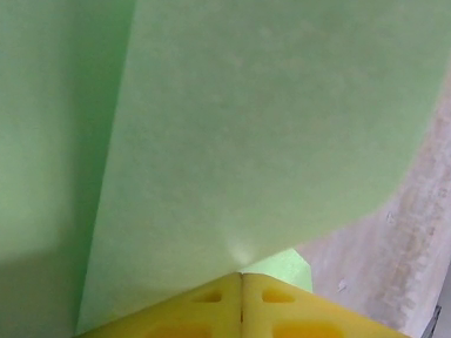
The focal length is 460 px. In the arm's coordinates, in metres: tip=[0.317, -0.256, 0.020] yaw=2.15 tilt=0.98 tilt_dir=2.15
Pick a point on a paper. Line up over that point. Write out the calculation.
Paper: at (256, 101)
Where the gripper would land: (217, 284)
Gap right in the picture ~ -0.004 m
Gap up in the picture ~ 0.045 m
Picture right, in the arm's axes = (cos(yaw), sin(yaw)) = (cos(2.15), sin(2.15)) = (-0.547, 0.837)
Picture up, in the arm's axes = (-sin(yaw), cos(yaw)) = (-0.837, -0.547)
Move = gap right * picture right + gap up * picture up = -0.004 * (-0.547, 0.837) + 0.045 * (-0.837, -0.547) = (-0.035, -0.028) m
New position = tip + move = (0.317, -0.256) + (-0.035, -0.028) = (0.282, -0.284) m
Length of the move = sqrt((-0.035)**2 + (-0.028)**2) = 0.045 m
Already lined up (within 0.02 m)? 0.045 >= 0.02, so no
